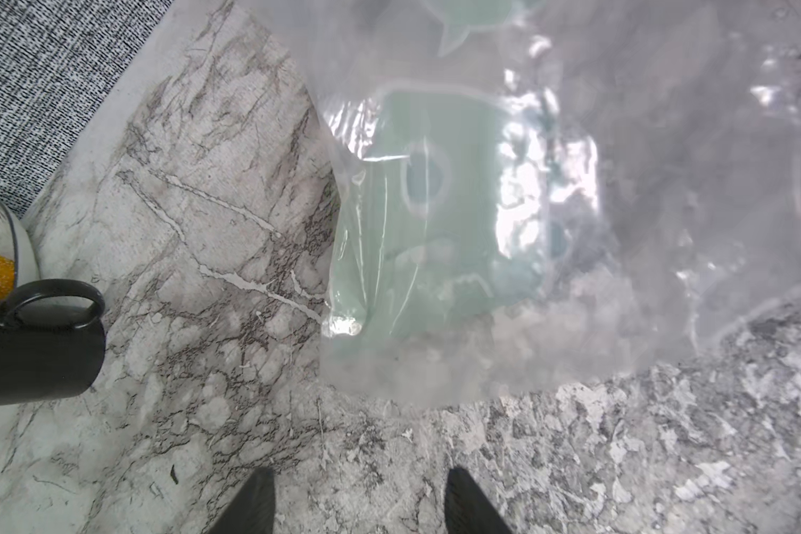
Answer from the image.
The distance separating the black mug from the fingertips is 31.0 cm.
